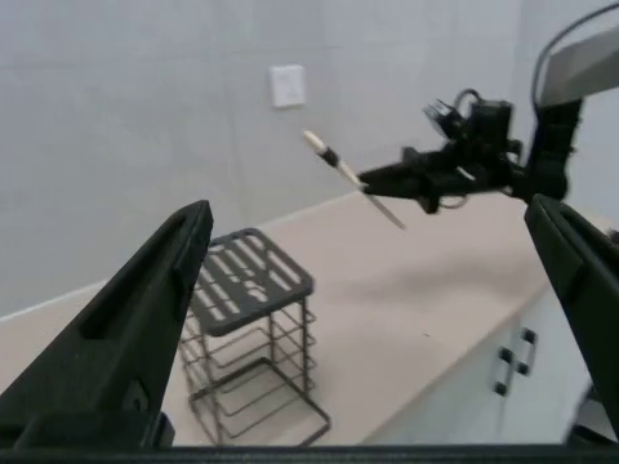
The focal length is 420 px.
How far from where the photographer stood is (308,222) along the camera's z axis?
1.08 meters

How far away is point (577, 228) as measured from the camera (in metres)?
0.11

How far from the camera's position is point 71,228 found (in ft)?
2.62

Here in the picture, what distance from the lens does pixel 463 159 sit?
0.57 metres

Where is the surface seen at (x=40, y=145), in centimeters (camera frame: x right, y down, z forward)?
(-44.4, -14.4, 73.5)

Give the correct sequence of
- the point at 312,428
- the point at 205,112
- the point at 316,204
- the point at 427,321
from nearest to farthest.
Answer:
1. the point at 312,428
2. the point at 427,321
3. the point at 205,112
4. the point at 316,204

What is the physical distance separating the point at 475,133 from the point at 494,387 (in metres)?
0.56

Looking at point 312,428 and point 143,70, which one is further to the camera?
point 143,70

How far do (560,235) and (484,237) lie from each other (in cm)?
92.0

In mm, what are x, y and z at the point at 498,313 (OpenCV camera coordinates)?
(322, 140, 693)

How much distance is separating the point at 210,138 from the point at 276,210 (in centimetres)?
26.1

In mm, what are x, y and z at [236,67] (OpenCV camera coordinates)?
(-145, -330, 865)

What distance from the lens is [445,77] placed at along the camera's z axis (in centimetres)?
128.3

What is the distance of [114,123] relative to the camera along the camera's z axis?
31.27 inches

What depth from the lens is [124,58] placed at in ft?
2.52

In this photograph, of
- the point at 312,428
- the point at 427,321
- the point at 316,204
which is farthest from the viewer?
the point at 316,204

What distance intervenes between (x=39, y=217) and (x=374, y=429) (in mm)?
658

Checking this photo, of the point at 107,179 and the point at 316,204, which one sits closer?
the point at 107,179

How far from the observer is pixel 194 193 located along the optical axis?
0.92 metres

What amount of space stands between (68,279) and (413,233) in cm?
72.0

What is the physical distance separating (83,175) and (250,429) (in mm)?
552

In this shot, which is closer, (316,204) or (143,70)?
(143,70)

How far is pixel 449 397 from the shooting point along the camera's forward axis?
0.65 m
